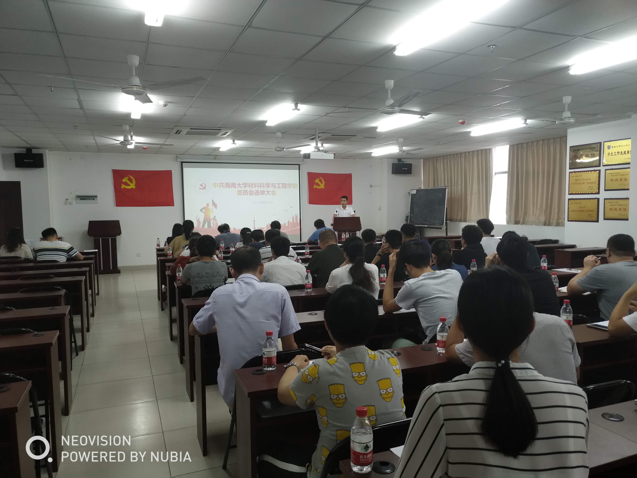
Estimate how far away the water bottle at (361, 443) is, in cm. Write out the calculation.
Edge pixels: (361, 406), (361, 473)
Real span ~ 19.8 cm
Apparent span = 473 - 406 = 67 px
Focal length ~ 460 px
Distance = focal length * real span / apparent span = 460 * 19.8 / 67 = 135.9 cm
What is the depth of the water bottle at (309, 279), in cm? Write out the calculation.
Edge pixels: (308, 269), (308, 291)
Real span ~ 19.4 cm
Apparent span = 291 - 269 = 22 px
Distance = focal length * real span / apparent span = 460 * 19.4 / 22 = 405.6 cm
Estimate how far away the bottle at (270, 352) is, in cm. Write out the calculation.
Edge pixels: (269, 330), (269, 370)
Real span ~ 19.4 cm
Apparent span = 370 - 330 = 40 px
Distance = focal length * real span / apparent span = 460 * 19.4 / 40 = 223.1 cm
